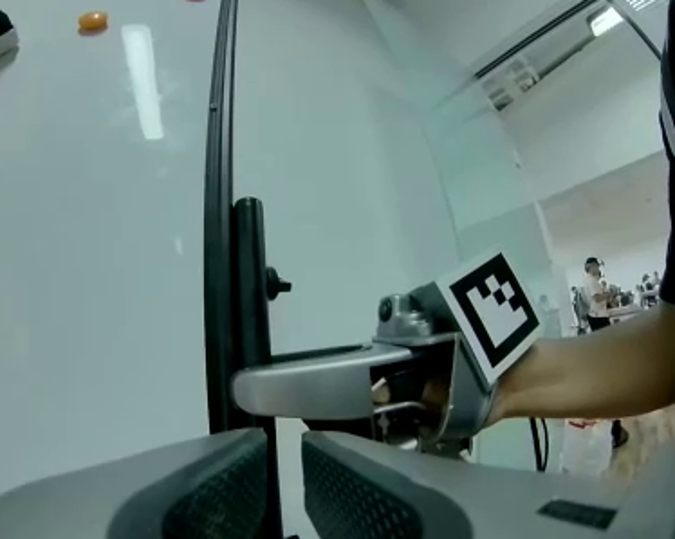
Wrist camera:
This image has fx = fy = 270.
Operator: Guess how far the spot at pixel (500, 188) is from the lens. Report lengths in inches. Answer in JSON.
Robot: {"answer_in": 42.6}
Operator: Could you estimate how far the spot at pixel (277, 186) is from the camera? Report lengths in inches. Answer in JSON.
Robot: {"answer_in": 28.0}
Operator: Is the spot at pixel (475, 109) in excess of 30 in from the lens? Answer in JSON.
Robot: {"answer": true}
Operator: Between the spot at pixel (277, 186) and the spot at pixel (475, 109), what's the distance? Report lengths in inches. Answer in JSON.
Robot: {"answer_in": 42.3}
